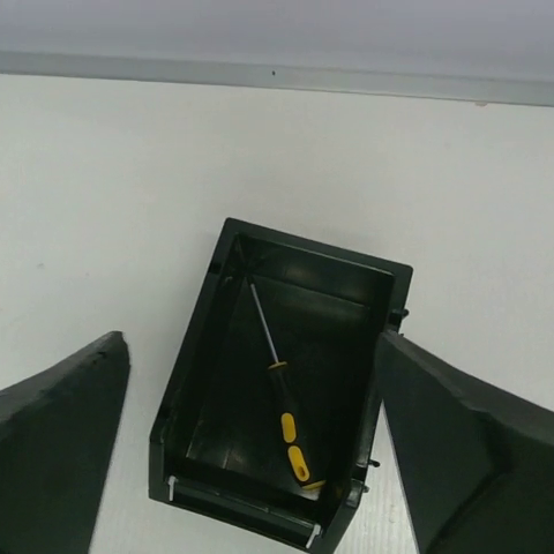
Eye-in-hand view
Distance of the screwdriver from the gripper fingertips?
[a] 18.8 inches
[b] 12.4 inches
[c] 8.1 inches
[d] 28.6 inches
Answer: c
